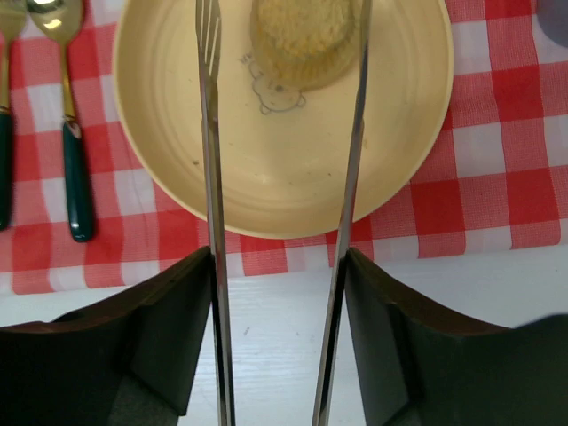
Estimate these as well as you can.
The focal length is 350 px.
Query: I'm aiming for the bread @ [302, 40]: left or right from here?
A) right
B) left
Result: A
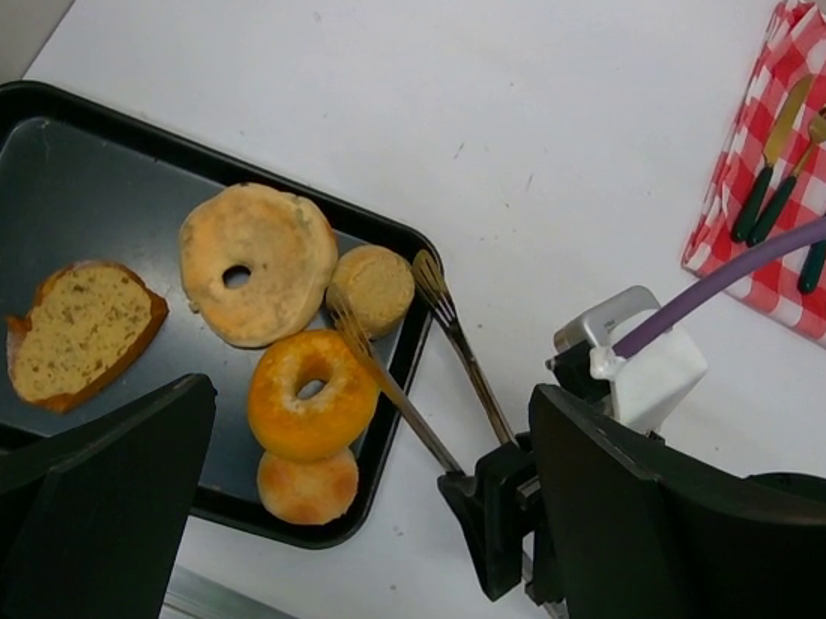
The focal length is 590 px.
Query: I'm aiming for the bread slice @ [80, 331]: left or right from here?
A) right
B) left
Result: B
